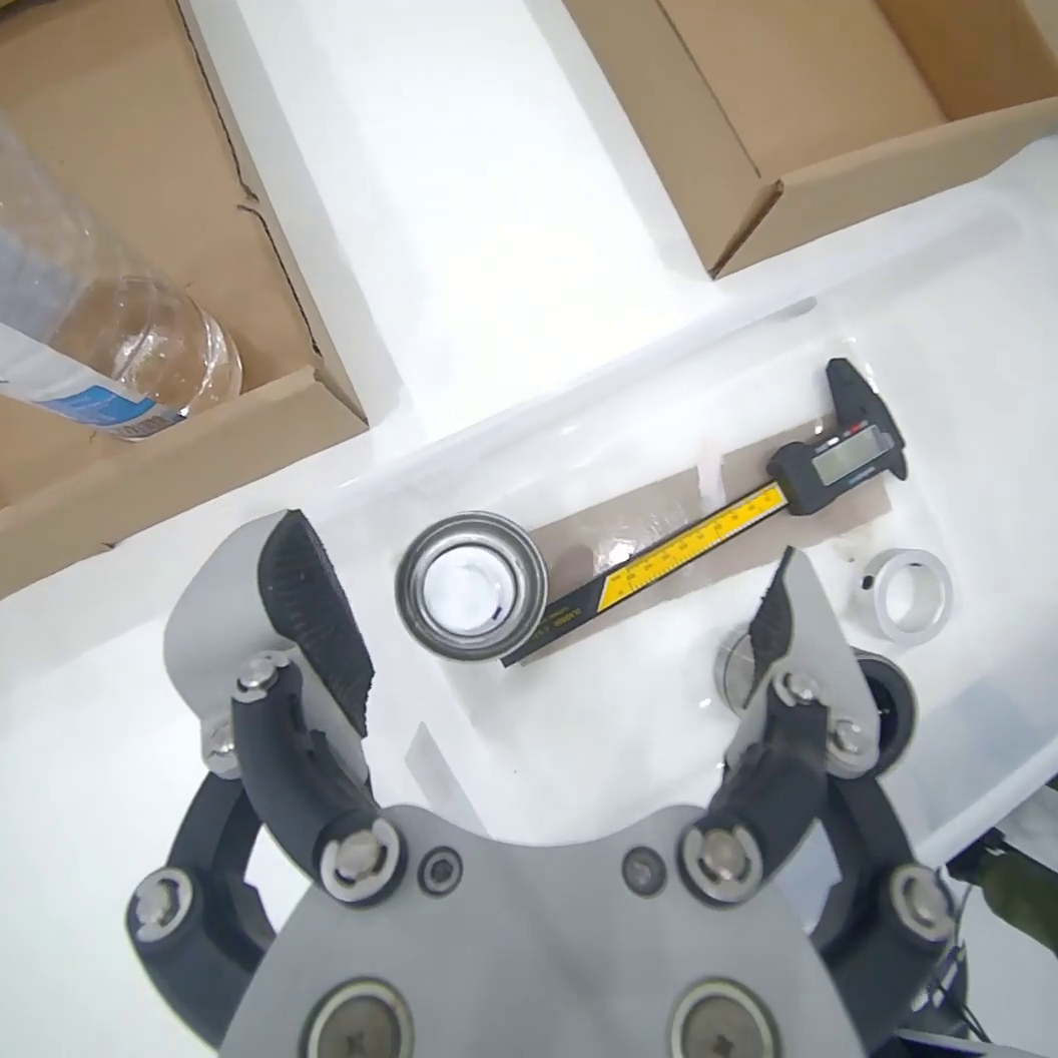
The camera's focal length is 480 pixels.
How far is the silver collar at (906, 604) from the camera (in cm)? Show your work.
Real size ≈ 5.3 cm
Endpoints: (906, 548), (906, 648)
Size in the image = 648 − 548 = 100 px
Depth = focal length × real size ÷ size in the image = 480 × 5.3 ÷ 100 = 25.4 cm
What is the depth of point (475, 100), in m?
0.237
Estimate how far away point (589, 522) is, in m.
0.237
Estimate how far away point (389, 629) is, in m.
0.224
